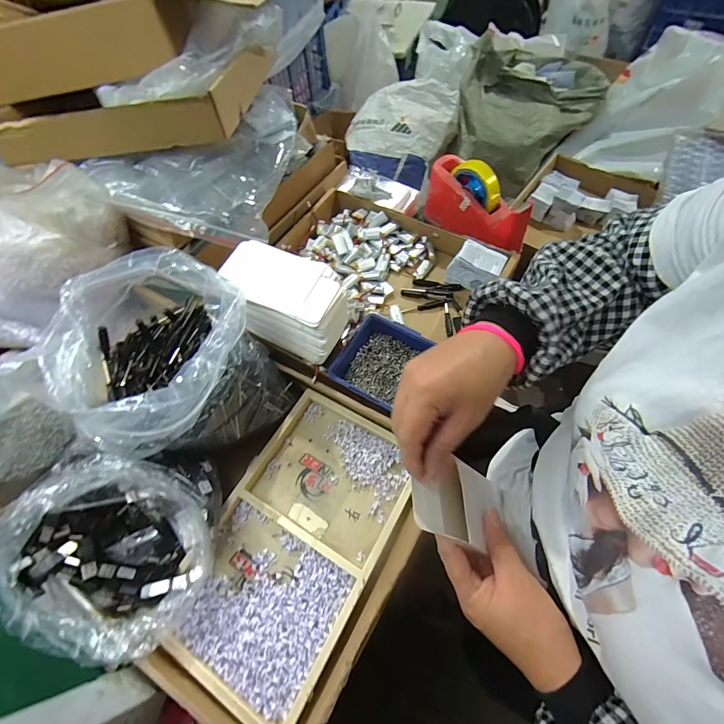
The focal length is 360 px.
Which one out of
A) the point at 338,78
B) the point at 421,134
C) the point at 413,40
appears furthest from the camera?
the point at 413,40

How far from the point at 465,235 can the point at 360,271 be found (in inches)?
7.38

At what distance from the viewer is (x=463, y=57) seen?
1.335m

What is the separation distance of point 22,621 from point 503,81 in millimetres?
1690

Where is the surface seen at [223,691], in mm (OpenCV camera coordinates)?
(-139, 330, 356)

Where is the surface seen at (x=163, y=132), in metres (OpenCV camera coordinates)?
(-0.278, -0.322, 0.497)

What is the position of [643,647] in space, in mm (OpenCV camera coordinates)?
(138, 140, 174)

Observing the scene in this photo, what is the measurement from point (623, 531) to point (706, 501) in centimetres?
4.2

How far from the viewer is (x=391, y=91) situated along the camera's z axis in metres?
1.265

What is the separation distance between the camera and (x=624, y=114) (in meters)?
1.140

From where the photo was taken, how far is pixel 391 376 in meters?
0.515

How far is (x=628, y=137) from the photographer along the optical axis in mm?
1147

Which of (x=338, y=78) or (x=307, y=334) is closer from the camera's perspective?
(x=307, y=334)

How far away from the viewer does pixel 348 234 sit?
0.638 meters

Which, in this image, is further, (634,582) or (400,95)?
(400,95)

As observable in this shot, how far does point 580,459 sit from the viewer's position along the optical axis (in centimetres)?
23.5

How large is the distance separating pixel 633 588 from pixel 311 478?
1.180 feet

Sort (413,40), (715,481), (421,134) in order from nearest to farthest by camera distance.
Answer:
1. (715,481)
2. (421,134)
3. (413,40)

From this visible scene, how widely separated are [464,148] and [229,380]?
1.292 meters

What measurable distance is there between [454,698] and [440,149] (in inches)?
64.97

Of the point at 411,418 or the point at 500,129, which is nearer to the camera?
the point at 411,418

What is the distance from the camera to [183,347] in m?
0.481

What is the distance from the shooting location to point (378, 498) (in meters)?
0.453
